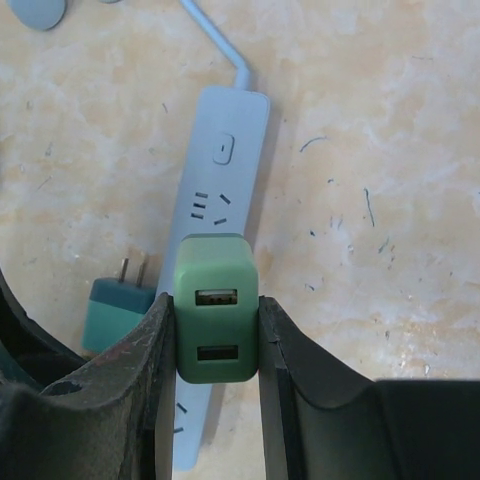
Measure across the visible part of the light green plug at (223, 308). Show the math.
Actual size ≈ 2.4 cm
Opposite edges: (175, 308), (257, 308)
Size in the image = 257 - 175 = 82 px
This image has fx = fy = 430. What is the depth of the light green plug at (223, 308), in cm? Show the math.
Depth = focal length * actual size / size in the image = 430 * 2.4 / 82 = 12.6 cm
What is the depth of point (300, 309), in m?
0.27
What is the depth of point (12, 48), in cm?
32.3
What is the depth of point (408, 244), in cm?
26.5
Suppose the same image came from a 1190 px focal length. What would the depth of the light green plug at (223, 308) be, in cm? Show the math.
Depth = focal length * actual size / size in the image = 1190 * 2.4 / 82 = 34.8 cm
